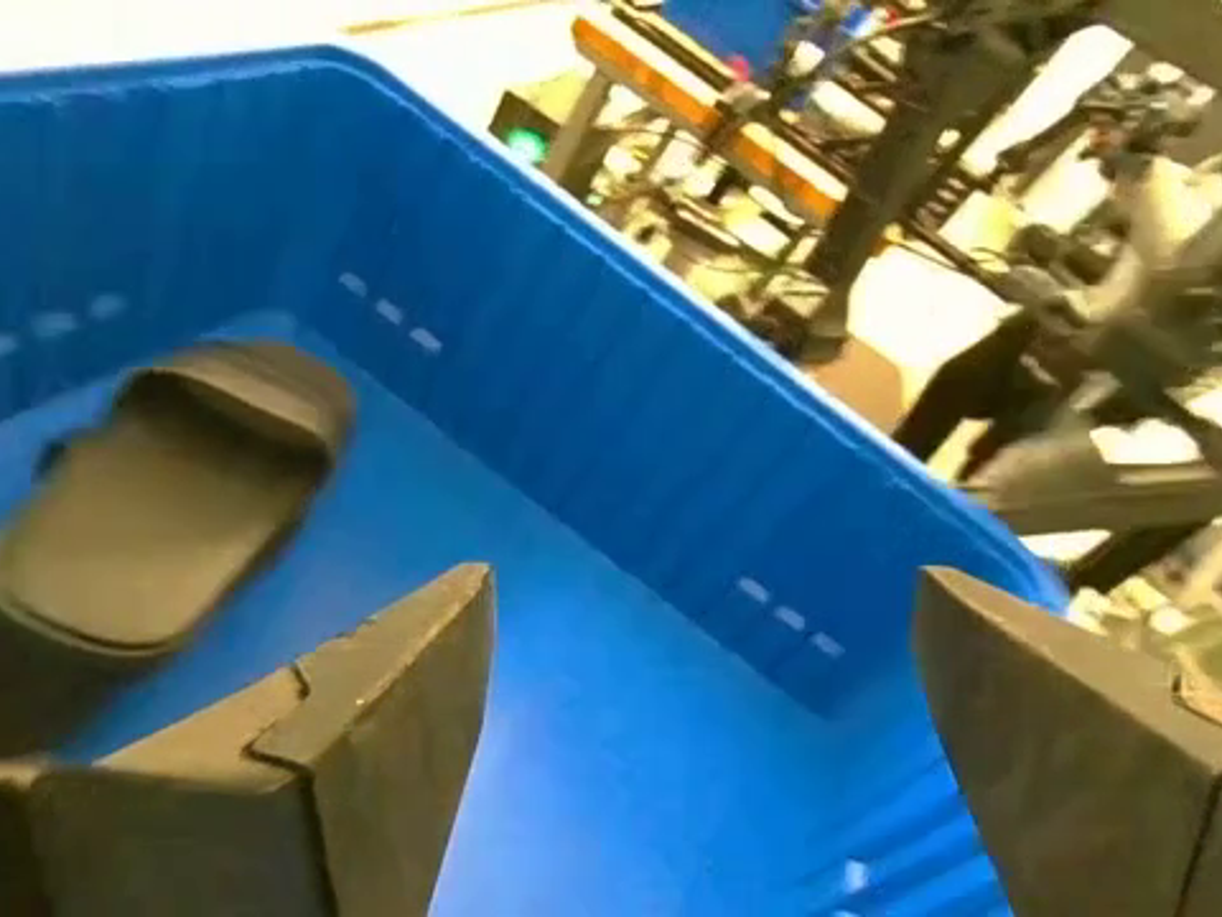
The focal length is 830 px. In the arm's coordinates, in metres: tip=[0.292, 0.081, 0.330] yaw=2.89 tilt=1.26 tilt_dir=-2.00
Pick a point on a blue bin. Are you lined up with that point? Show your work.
Blue bin: at (90, 217)
Spot straight below the gripper: below the picture
Offset right in the picture ≈ -0.212 m
Offset up in the picture ≈ 0.316 m
Picture right, in the arm's axes = (cos(yaw), sin(yaw)) = (cos(2.89), sin(2.89)) = (-0.969, 0.249)
Picture up, in the arm's axes = (-sin(yaw), cos(yaw)) = (-0.249, -0.969)
Move = offset right × picture right + offset up × picture up = -0.212 × (-0.969, 0.249) + 0.316 × (-0.249, -0.969) = (0.127, -0.359) m
Goal = tip + move = (0.292, 0.081) + (0.127, -0.359) = (0.419, -0.278) m
Length of the move = √(0.127² + (-0.359)²) = 0.381 m
Lined up (within 0.02 m)? 0.381 ≥ 0.02, so no
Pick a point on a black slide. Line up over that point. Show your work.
Black slide: at (169, 505)
Spot straight below the gripper: below the picture
Offset right in the picture ≈ -0.117 m
Offset up in the picture ≈ 0.194 m
Picture right, in the arm's axes = (cos(yaw), sin(yaw)) = (cos(2.89), sin(2.89)) = (-0.969, 0.249)
Picture up, in the arm's axes = (-sin(yaw), cos(yaw)) = (-0.249, -0.969)
Move = offset right × picture right + offset up × picture up = -0.117 × (-0.969, 0.249) + 0.194 × (-0.249, -0.969) = (0.065, -0.217) m
Goal = tip + move = (0.292, 0.081) + (0.065, -0.217) = (0.357, -0.136) m
Length of the move = √(0.065² + (-0.217)²) = 0.227 m
Already lined up (within 0.02 m)? 0.227 ≥ 0.02, so no
